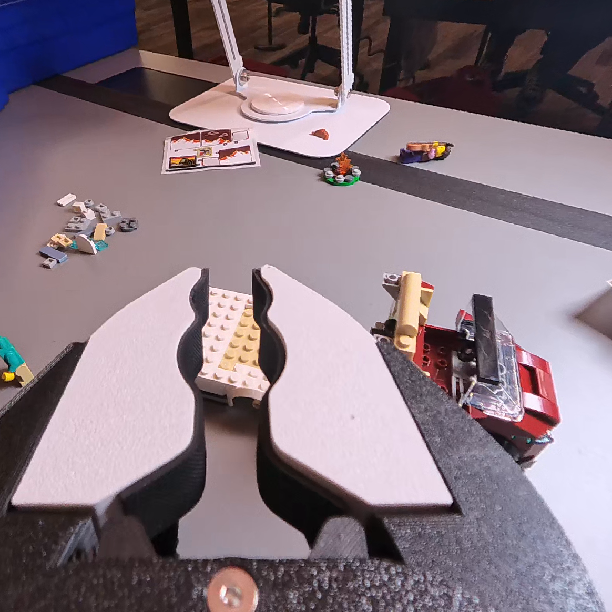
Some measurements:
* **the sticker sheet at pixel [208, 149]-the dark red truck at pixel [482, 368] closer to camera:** The dark red truck
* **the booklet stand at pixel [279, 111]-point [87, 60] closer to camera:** The booklet stand at pixel [279, 111]
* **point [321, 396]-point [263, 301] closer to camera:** Point [321, 396]
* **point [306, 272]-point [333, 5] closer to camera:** Point [306, 272]
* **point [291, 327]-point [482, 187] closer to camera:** Point [291, 327]
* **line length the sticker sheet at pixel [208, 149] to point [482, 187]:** 26cm
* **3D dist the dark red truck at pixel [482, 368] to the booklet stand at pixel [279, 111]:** 39cm
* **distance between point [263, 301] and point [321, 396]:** 4cm
